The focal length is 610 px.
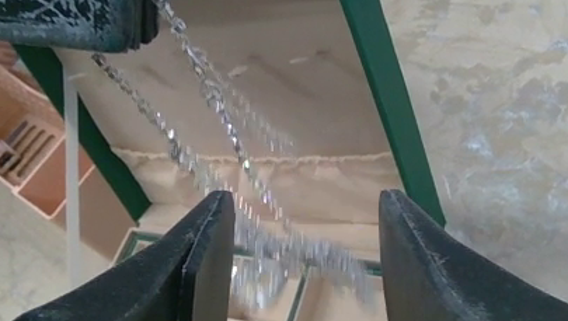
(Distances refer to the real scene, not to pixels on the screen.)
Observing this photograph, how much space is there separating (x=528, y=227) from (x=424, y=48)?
0.191 m

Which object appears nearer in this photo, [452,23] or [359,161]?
[359,161]

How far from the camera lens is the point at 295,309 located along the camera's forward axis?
347 millimetres

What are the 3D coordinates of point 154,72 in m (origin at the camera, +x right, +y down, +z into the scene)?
(-0.073, -0.051, 0.351)

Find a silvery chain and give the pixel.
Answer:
[213, 96]

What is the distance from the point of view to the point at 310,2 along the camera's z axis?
0.268 m

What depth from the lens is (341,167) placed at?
32.9 centimetres

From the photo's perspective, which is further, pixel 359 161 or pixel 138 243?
pixel 138 243

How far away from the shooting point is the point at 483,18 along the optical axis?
489 millimetres

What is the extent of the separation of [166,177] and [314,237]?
0.113 m

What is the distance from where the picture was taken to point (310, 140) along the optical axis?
12.98 inches

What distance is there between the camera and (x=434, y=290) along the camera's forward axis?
0.084 m

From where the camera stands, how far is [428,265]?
9.4cm

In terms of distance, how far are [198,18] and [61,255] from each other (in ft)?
1.139

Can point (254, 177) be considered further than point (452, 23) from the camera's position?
No

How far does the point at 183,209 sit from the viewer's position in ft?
1.427

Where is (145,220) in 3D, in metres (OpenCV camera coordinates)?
(-0.100, 0.043, 0.448)

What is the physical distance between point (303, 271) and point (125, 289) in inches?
10.98
